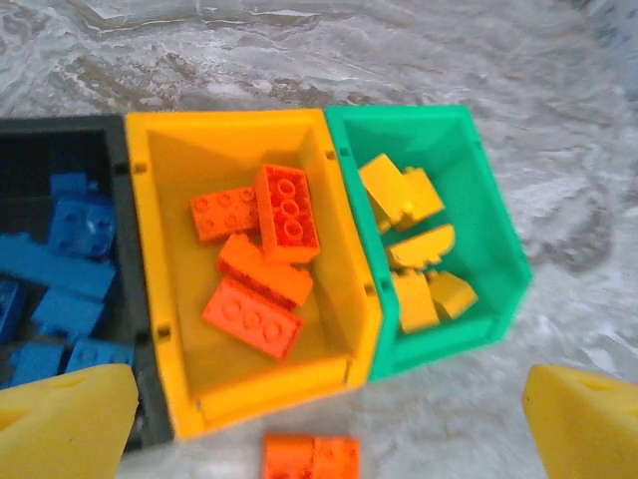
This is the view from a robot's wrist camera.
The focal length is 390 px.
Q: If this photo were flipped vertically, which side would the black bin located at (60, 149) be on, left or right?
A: Left.
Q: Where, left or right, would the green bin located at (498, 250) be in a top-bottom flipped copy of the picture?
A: Right.
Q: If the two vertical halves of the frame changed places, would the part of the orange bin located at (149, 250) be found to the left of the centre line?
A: No.
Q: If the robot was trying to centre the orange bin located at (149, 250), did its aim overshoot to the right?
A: Yes.
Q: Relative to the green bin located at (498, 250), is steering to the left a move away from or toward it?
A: Away from.
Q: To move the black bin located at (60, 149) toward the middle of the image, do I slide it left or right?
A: Right.
